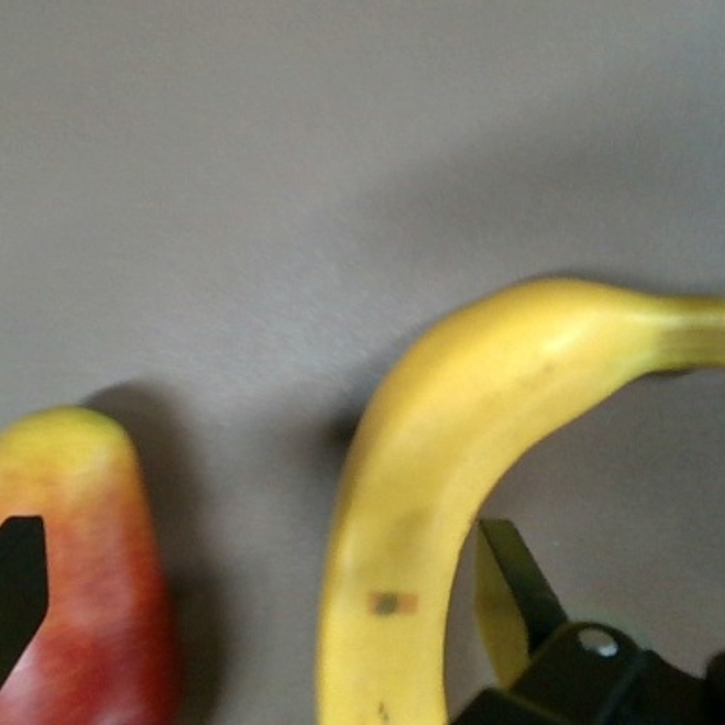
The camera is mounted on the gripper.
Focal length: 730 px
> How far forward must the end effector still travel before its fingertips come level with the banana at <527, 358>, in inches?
0.4 in
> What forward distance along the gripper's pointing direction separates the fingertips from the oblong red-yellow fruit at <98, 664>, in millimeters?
13 mm
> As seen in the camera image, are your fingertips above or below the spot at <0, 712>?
above
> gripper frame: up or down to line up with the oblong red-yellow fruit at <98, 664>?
down
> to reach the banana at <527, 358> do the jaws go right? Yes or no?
yes
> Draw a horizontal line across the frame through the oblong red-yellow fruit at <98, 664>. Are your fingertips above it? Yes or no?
yes
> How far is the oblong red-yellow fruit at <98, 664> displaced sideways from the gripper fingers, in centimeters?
left: 4.1 cm
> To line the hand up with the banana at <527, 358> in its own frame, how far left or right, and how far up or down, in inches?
right: 2.4 in, up: 1.7 in
